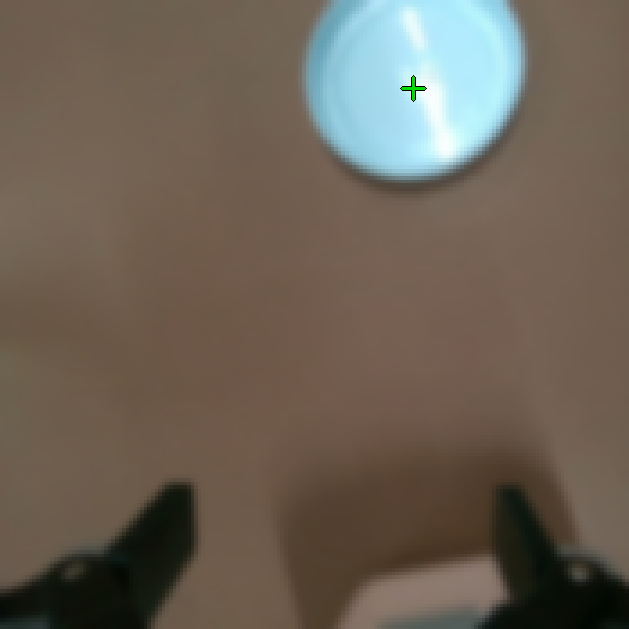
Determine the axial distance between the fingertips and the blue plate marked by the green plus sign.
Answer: about 12 in
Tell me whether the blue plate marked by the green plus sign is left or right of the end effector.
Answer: right
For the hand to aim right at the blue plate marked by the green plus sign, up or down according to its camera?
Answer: up
